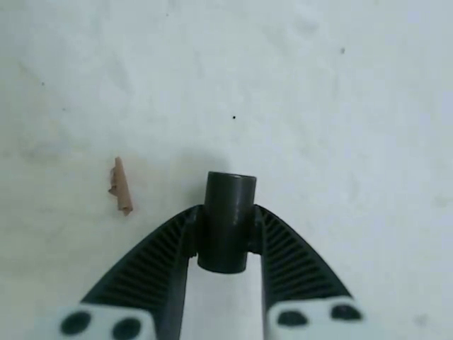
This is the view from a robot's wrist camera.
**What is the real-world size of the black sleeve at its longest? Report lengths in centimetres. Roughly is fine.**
4 cm

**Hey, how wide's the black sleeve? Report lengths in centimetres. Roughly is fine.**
2 cm

